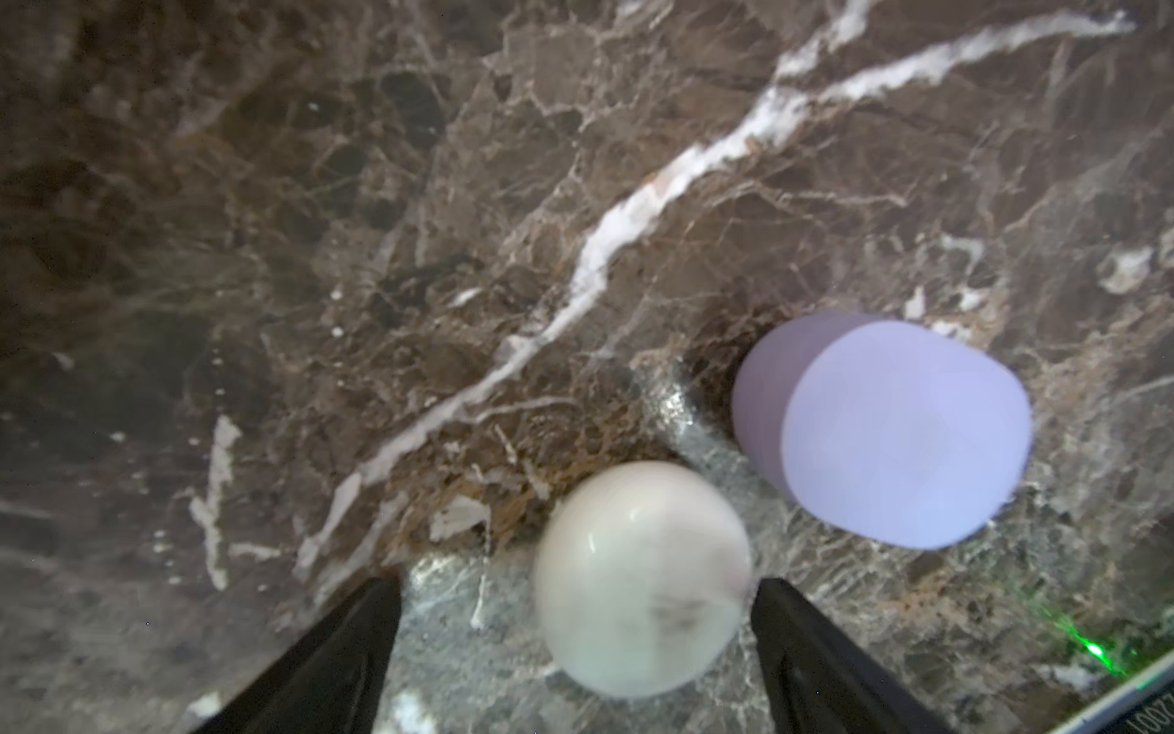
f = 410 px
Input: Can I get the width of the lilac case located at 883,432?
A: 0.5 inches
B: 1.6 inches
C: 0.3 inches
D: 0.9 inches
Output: B
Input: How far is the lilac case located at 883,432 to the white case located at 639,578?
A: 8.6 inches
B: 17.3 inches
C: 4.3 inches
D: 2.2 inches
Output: D
